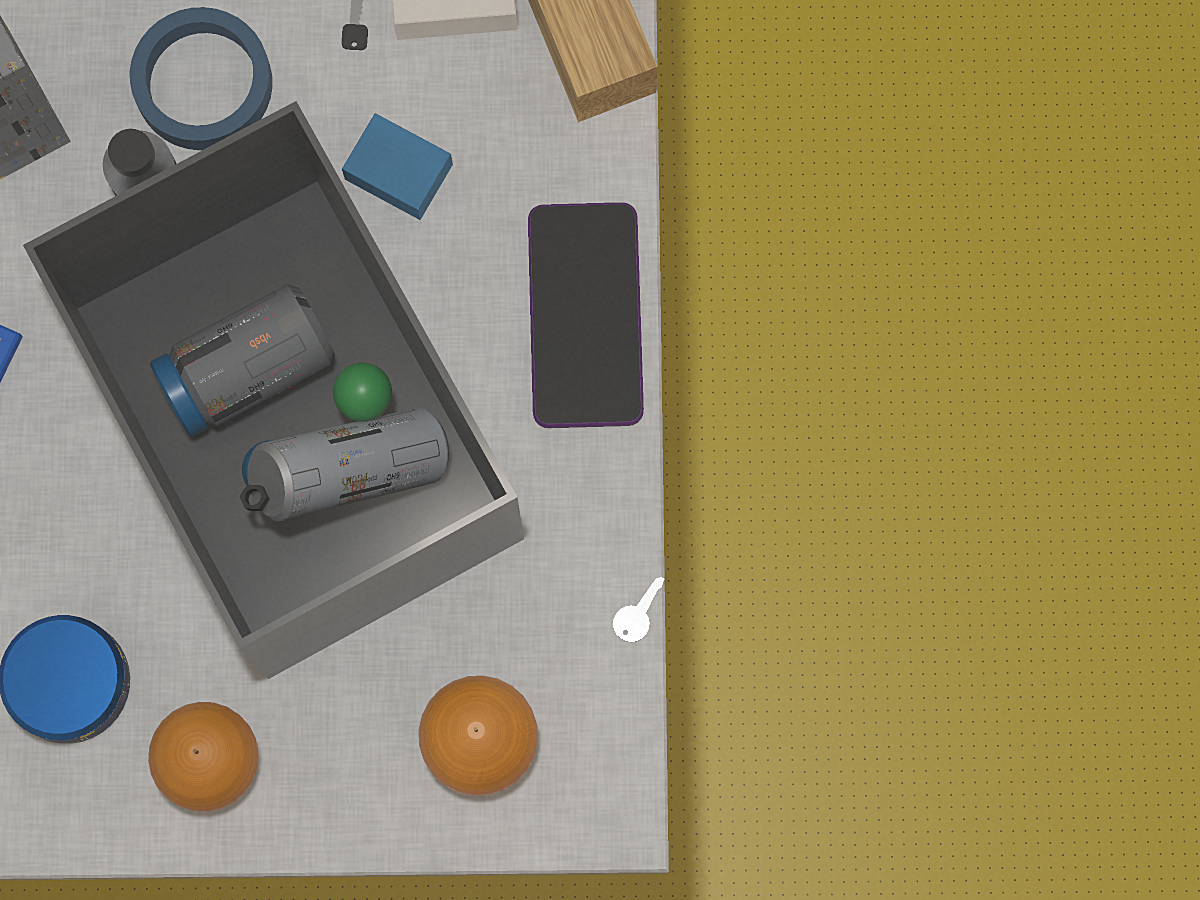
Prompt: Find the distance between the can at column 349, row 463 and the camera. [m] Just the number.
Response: 1.97

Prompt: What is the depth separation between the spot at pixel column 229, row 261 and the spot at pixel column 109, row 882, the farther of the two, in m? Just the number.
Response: 0.73

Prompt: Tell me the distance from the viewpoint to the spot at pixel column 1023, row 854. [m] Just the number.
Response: 2.82

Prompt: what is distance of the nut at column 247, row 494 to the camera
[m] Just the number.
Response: 1.96

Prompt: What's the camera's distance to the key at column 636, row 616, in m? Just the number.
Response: 2.04

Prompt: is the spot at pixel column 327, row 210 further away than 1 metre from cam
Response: Yep.

